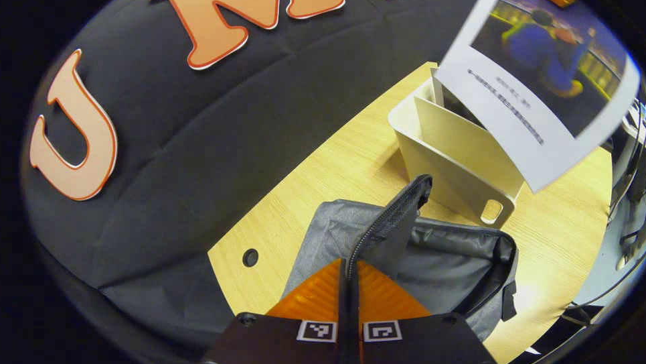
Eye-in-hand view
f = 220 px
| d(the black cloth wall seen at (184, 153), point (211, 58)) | 0.221 m. |
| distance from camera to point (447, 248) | 0.297 m. |
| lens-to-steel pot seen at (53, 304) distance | Steel pot not visible. |
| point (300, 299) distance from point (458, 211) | 0.383 m. |
